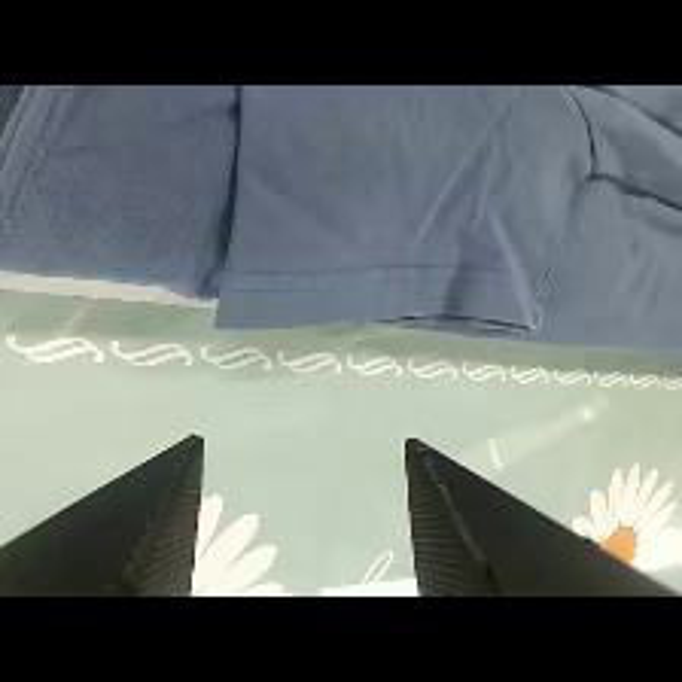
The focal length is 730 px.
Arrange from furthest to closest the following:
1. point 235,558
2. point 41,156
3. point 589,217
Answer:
point 589,217 → point 235,558 → point 41,156

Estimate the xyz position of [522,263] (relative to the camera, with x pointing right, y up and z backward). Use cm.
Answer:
(10.0, 4.4, -36.0)

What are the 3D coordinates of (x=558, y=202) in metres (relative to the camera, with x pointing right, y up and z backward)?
(0.120, 0.075, -0.364)

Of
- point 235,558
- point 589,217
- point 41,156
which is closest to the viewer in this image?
point 41,156

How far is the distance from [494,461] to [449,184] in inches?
5.71

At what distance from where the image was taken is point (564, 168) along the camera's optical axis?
14.24 inches

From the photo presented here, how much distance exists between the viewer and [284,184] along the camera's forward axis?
0.928ft

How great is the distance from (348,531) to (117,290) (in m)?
0.155

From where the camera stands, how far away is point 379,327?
1.054ft

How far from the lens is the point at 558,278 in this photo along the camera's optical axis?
0.375 meters

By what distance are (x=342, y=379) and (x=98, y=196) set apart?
0.416ft

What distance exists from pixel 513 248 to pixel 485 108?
0.068 metres

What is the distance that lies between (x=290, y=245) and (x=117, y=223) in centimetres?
7.0

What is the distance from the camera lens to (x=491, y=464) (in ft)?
1.238

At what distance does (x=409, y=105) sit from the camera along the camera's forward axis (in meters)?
0.306

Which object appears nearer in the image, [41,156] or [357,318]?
[41,156]

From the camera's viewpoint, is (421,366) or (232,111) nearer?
(232,111)

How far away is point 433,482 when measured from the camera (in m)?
0.101

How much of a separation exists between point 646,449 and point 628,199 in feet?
0.513

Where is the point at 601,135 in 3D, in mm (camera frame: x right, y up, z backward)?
(143, 110, -368)

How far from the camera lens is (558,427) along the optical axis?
0.399 metres

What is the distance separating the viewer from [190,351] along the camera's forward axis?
0.906 feet

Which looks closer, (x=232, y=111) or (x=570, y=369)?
(x=232, y=111)
